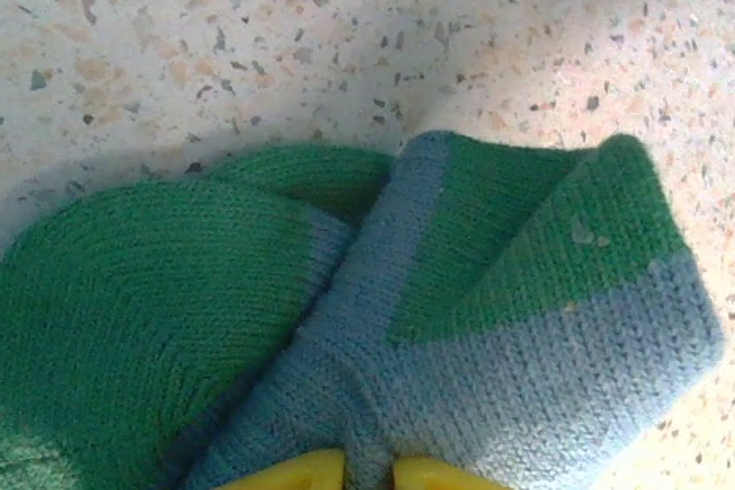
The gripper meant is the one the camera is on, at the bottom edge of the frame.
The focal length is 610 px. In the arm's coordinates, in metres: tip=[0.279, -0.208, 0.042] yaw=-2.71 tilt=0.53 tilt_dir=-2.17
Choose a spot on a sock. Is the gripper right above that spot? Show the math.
Sock: pixel (512, 316)
Going straight down, the gripper lands at: (366, 484)
Gap right in the image ~ 0.016 m
Gap up in the image ~ 0.028 m
Image right, in the arm's axes = (cos(yaw), sin(yaw)) = (cos(-2.71), sin(-2.71)) = (-0.908, -0.418)
Image up, in the arm's axes = (-sin(yaw), cos(yaw)) = (0.418, -0.908)
Move = gap right * image right + gap up * image up = 0.016 * (-0.908, -0.418) + 0.028 * (0.418, -0.908) = (-0.003, -0.032) m
Target = tip + move = (0.279, -0.208) + (-0.003, -0.032) = (0.276, -0.240) m
Distance to move = sqrt((-0.003)**2 + (-0.032)**2) = 0.032 m
Lined up (within 0.02 m)? 0.032 >= 0.02, so no
